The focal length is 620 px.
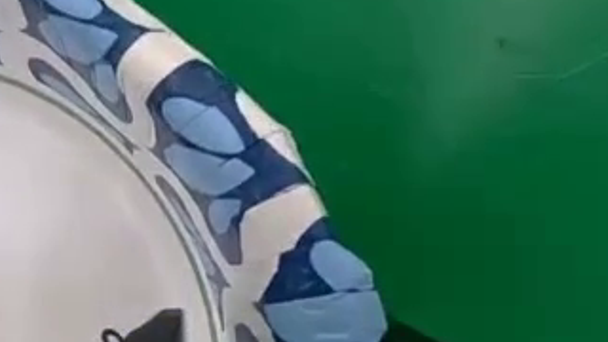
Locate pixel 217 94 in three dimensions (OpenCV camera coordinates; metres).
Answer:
(-0.011, -0.010, 0.079)

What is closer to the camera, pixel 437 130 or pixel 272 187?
pixel 272 187

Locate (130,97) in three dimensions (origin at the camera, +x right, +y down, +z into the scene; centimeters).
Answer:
(-2.4, -1.0, 8.3)

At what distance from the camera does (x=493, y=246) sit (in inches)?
4.70

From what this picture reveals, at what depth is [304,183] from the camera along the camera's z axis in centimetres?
7.9

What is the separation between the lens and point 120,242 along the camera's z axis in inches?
4.82

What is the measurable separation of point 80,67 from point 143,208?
1.50 inches

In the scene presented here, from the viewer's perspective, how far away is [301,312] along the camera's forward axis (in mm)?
79

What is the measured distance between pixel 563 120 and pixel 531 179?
0.038 feet

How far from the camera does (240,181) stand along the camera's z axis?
7.9cm

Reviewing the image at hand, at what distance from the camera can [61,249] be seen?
124 mm

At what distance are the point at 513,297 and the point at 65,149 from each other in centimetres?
9.2

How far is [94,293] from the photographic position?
0.124m

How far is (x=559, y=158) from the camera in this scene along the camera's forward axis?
11.8cm

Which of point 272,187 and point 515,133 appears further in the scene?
point 515,133

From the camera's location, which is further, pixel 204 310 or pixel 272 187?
pixel 204 310

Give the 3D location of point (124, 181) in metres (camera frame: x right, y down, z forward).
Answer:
(-0.036, 0.002, 0.120)

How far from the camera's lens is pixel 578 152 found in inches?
4.62

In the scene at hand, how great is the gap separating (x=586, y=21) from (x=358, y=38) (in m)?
0.038
